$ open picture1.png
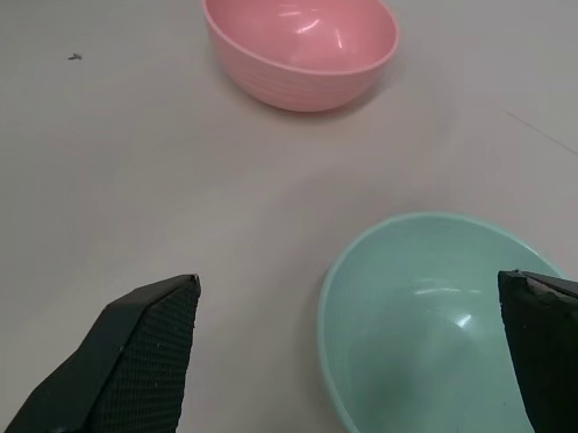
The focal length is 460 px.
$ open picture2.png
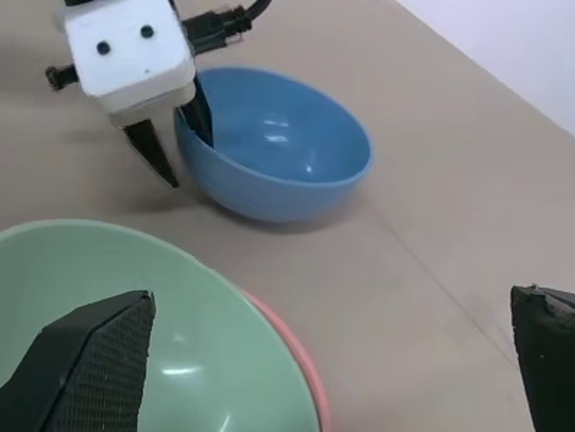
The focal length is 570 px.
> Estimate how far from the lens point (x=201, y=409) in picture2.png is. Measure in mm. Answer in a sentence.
Looking through the camera, point (x=201, y=409) in picture2.png is about 240 mm away.
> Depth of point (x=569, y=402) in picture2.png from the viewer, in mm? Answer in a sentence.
The photo places point (x=569, y=402) in picture2.png at a depth of 79 mm.
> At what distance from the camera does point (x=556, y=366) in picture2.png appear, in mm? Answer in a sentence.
From where the picture was taken, point (x=556, y=366) in picture2.png is about 83 mm away.
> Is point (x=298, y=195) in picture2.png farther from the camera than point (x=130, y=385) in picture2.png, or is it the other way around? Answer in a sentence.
Checking point (x=298, y=195) in picture2.png against point (x=130, y=385) in picture2.png, the farther from the camera turns out to be point (x=298, y=195) in picture2.png.
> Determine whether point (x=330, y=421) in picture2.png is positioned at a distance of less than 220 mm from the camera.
nope
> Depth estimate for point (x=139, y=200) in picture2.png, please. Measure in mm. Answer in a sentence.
The camera sees point (x=139, y=200) in picture2.png at a depth of 349 mm.
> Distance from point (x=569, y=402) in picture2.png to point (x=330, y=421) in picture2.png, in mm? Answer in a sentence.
The distance from point (x=330, y=421) in picture2.png to point (x=569, y=402) in picture2.png is 208 mm.
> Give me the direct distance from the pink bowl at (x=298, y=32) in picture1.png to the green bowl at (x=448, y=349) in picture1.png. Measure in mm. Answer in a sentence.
Between the pink bowl at (x=298, y=32) in picture1.png and the green bowl at (x=448, y=349) in picture1.png, the distance is 261 mm.
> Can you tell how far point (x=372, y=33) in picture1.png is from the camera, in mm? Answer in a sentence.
Point (x=372, y=33) in picture1.png sits 348 mm from the camera.
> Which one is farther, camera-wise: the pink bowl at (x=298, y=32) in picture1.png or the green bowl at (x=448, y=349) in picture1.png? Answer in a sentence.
Looking at the pink bowl at (x=298, y=32) in picture1.png and the green bowl at (x=448, y=349) in picture1.png, the one further back is the pink bowl.
